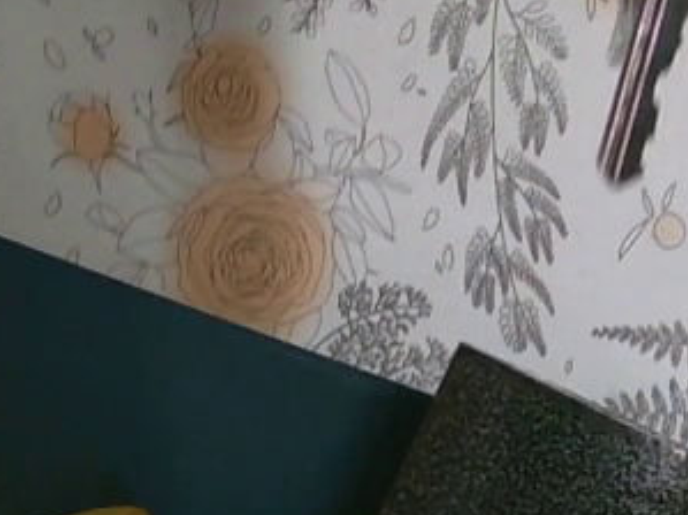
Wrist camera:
Estimate how far from the lens the dark blue box at (37,398) is. A rough figure will do.
Answer:
approx. 4 inches
Ranking pixel (353,456) and pixel (560,357) by distance from the camera, which comes out farther?
Answer:
pixel (560,357)
How far does the camera sit from pixel (251,44)? A rough figure will do.
Answer:
approx. 9 inches
